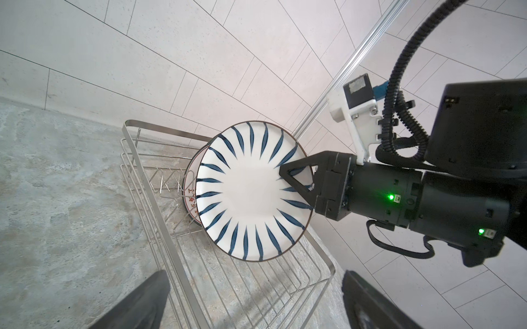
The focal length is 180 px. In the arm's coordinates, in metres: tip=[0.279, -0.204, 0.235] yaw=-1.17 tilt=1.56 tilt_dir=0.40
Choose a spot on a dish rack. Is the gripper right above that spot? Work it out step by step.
Dish rack: pixel (226, 291)
Spot straight below the gripper: below the image
Gap right in the image ≈ 0.093 m
Gap up in the image ≈ 0.148 m
Image right, in the arm's axes = (cos(yaw), sin(yaw)) = (cos(-1.17), sin(-1.17)) = (0.390, -0.921)
Image up, in the arm's axes = (-sin(yaw), cos(yaw)) = (0.921, 0.390)
Move = gap right · image right + gap up · image up = 0.093 · (0.390, -0.921) + 0.148 · (0.921, 0.390) = (0.173, -0.028) m
Target = tip + move = (0.279, -0.204) + (0.173, -0.028) = (0.452, -0.232) m
Length of the move = √(0.173² + (-0.028)²) = 0.175 m
Lined up (within 0.02 m)? 0.175 ≥ 0.02, so no
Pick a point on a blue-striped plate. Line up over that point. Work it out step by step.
Blue-striped plate: pixel (255, 215)
Spot straight below the gripper: below the image
Gap right in the image ≈ 0.055 m
Gap up in the image ≈ 0.165 m
Image right, in the arm's axes = (cos(yaw), sin(yaw)) = (cos(-1.17), sin(-1.17)) = (0.390, -0.921)
Image up, in the arm's axes = (-sin(yaw), cos(yaw)) = (0.921, 0.390)
Move = gap right · image right + gap up · image up = 0.055 · (0.390, -0.921) + 0.165 · (0.921, 0.390) = (0.173, 0.014) m
Target = tip + move = (0.279, -0.204) + (0.173, 0.014) = (0.452, -0.190) m
Length of the move = √(0.173² + 0.014²) = 0.174 m
Lined up before the move (within 0.02 m)? 0.174 ≥ 0.02, so no
